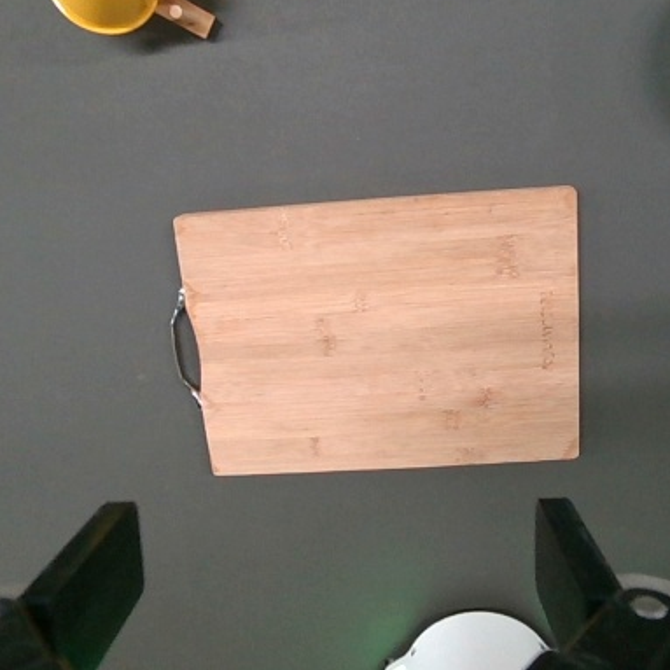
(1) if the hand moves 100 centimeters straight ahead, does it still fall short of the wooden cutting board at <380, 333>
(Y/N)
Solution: N.
